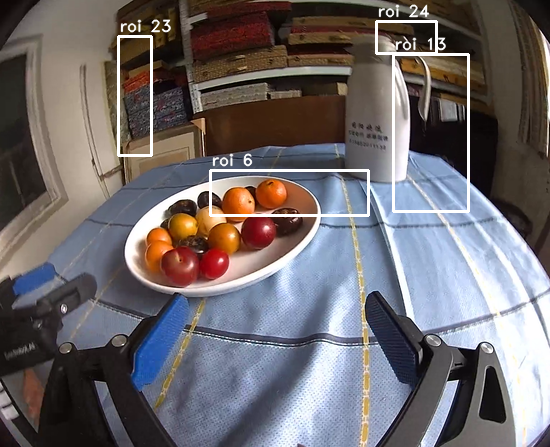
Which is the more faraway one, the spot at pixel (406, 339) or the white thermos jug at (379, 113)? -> The white thermos jug at (379, 113)
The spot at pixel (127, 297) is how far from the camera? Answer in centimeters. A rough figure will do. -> 21 cm
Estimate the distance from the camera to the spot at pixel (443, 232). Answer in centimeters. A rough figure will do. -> 24 cm
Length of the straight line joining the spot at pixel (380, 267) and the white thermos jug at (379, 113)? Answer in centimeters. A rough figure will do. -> 28 cm
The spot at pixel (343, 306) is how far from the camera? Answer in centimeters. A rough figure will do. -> 18 cm
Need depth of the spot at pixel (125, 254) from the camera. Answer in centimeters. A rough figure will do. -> 22 cm
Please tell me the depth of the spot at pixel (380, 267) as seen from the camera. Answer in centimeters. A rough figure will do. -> 22 cm
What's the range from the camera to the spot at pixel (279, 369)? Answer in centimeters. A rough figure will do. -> 14 cm
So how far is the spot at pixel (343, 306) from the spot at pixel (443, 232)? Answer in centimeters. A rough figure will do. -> 19 cm
